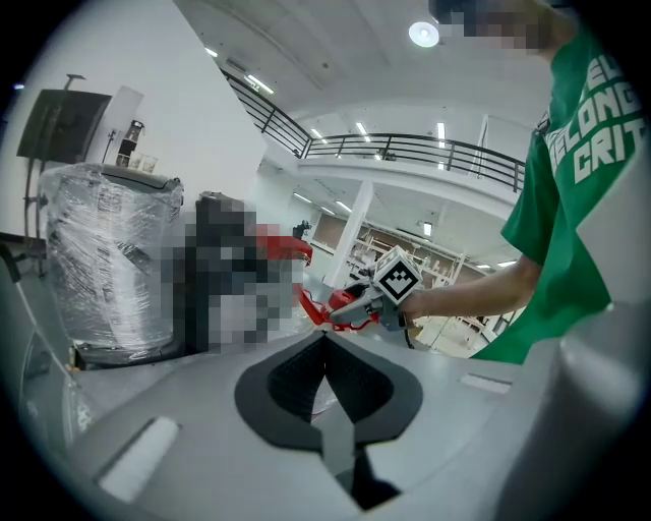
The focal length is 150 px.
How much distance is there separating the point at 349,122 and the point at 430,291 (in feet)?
24.898

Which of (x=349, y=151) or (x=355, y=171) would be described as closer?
(x=355, y=171)

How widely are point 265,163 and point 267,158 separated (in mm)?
1227

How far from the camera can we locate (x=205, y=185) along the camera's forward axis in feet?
5.257

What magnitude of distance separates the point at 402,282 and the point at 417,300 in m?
0.070

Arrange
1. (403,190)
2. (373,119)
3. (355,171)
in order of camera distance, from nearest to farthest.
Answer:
(403,190) < (355,171) < (373,119)

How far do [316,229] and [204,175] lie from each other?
6220 mm

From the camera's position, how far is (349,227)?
311.3 centimetres

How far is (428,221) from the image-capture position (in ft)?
13.493

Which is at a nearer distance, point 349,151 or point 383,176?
point 383,176

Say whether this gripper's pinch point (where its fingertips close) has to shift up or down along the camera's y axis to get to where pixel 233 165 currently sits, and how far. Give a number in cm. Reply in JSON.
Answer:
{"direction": "up", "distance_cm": 134.8}

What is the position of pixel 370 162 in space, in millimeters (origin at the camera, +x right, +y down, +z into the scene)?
(923, -1964, 2774)

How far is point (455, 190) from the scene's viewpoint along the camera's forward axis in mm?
1971

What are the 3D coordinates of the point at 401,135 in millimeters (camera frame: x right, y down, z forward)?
(1662, -2697, 2649)

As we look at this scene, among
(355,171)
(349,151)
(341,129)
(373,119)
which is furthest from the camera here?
(341,129)

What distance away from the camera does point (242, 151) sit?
69.32 inches

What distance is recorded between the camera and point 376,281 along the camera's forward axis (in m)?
0.263

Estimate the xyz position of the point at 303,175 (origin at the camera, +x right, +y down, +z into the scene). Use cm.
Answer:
(-61.0, -235.4, 402.8)

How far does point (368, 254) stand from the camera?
321.5 centimetres

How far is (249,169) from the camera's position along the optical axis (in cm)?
196.3

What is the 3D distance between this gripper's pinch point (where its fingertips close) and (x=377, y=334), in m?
2.382

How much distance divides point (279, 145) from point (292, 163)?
2.168ft

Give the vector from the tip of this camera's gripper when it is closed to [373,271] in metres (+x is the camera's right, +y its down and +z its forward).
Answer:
(0.093, -0.028, 0.204)

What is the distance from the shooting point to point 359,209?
299.7 cm

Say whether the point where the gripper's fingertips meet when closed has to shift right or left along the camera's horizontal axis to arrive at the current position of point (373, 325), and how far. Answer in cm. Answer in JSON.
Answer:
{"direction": "right", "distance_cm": 78.2}

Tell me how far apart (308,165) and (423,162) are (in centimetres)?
285.1

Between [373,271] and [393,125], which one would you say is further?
[393,125]
